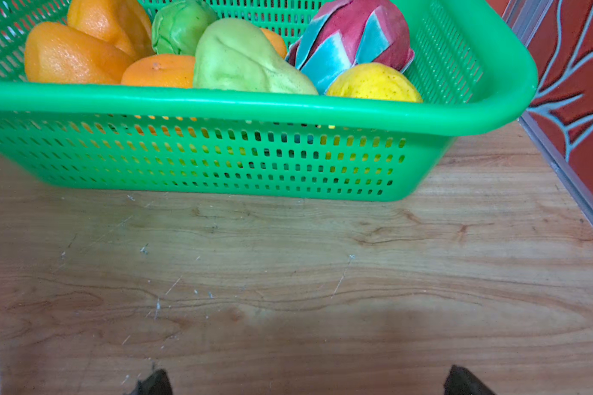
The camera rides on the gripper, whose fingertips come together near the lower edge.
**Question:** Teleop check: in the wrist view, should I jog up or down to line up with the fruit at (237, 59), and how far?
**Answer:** 9.3 centimeters up.

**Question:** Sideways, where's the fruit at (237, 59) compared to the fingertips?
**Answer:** 4.9 centimeters left.

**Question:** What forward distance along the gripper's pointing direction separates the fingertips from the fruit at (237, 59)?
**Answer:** 14.6 centimeters.

